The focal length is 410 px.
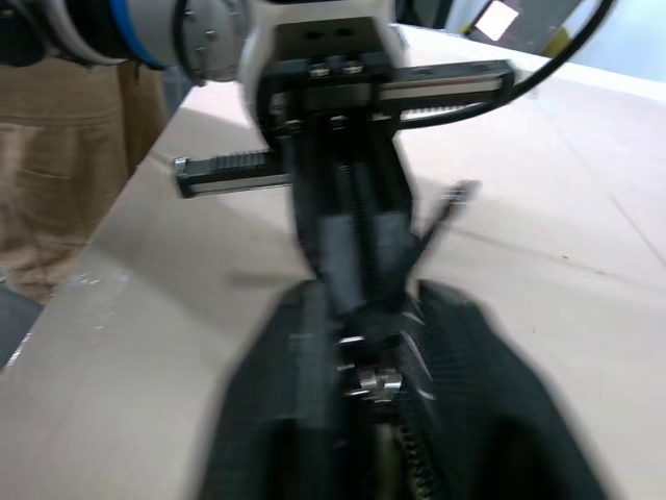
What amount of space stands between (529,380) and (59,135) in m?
0.625

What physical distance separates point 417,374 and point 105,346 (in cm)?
14.9

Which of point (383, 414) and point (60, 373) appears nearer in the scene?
point (383, 414)

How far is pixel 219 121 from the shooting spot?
0.309m

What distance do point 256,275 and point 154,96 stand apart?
557mm

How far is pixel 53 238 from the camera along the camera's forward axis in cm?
65.0

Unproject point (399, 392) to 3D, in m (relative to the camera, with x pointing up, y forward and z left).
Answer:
(-0.025, 0.071, -0.012)

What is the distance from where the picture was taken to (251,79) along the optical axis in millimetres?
133

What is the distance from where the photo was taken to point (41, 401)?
150 millimetres

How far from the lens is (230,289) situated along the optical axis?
0.202 meters

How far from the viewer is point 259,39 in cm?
13.0

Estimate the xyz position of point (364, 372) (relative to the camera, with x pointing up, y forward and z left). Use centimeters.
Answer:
(-2.2, 7.4, -0.7)

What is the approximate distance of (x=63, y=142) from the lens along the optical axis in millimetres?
536

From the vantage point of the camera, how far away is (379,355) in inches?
3.01

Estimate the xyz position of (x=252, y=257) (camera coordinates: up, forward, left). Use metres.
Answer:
(-0.004, 0.219, 0.040)

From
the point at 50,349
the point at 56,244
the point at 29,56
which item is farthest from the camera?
the point at 56,244

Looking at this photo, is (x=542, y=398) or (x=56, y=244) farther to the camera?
(x=56, y=244)

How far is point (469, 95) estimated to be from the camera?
13.4 centimetres

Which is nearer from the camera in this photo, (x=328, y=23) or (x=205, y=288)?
(x=328, y=23)

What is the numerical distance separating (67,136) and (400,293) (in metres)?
0.595

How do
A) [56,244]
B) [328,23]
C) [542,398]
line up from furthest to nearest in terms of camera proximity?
[56,244], [328,23], [542,398]

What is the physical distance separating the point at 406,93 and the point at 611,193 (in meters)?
0.313

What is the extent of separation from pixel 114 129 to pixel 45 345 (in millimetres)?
502
